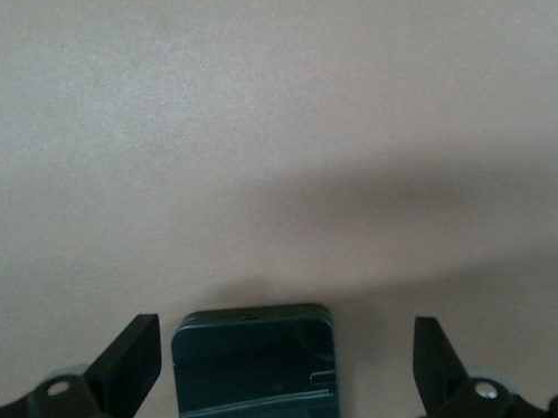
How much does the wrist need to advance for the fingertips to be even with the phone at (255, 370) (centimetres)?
2.3cm
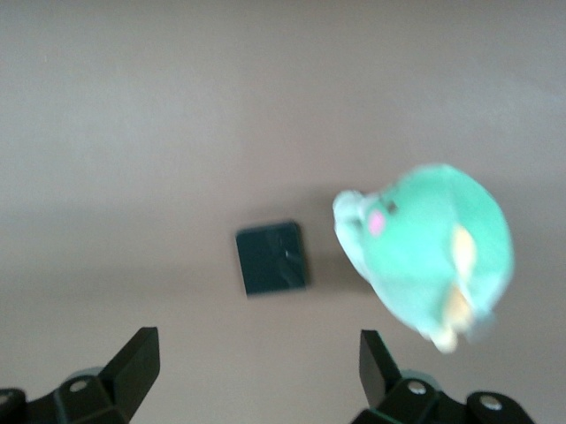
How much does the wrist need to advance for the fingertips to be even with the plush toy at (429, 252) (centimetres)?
6.3cm
